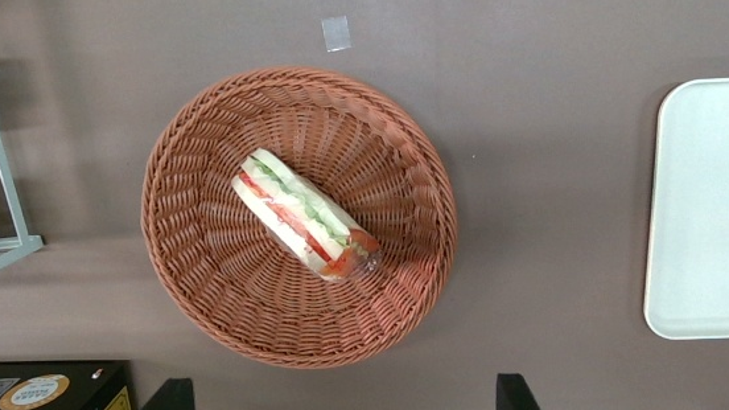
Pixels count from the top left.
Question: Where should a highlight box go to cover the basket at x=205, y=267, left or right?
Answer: left

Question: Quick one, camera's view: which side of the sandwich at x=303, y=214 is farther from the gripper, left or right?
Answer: left

